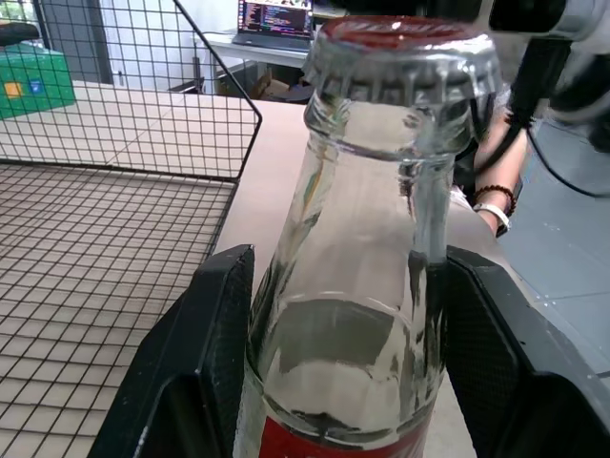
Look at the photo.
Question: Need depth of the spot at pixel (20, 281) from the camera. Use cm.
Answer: 25.2 cm.

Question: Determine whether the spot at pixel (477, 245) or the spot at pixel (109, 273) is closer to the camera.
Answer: The spot at pixel (109, 273).

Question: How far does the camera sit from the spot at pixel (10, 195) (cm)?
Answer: 34.2 cm.

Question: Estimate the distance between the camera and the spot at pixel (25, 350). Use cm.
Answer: 21.0 cm.

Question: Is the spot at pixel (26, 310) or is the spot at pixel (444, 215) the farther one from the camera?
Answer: The spot at pixel (26, 310).

